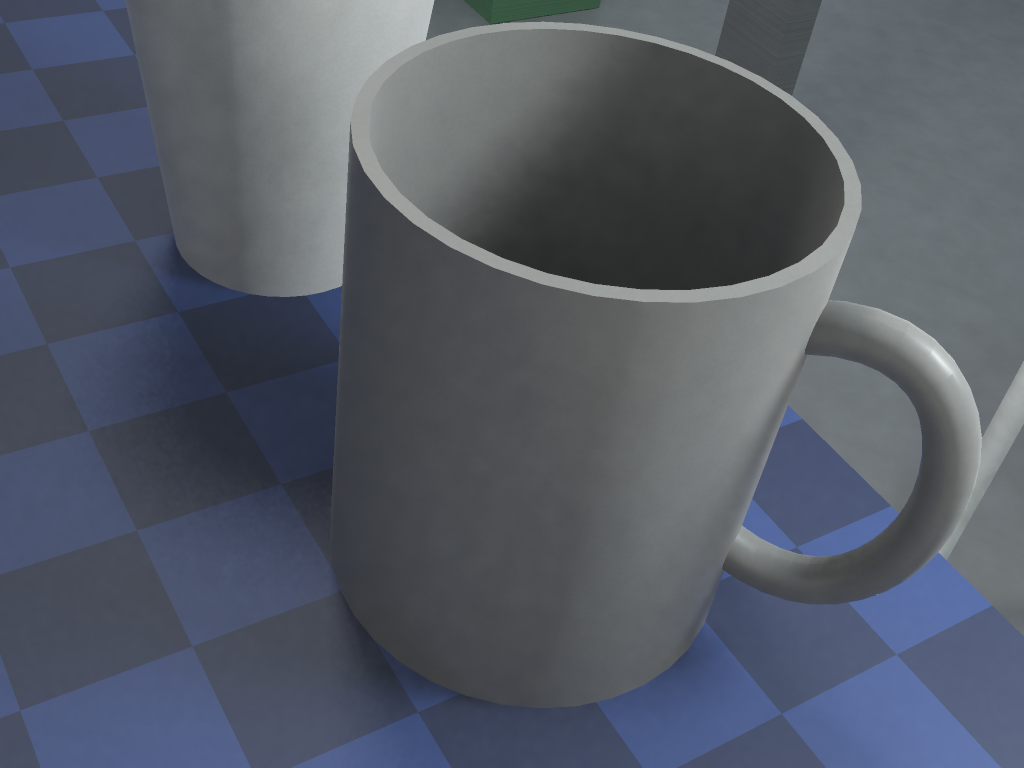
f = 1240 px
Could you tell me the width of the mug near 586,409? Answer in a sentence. For the mug near 586,409, the width is 11.2 cm.
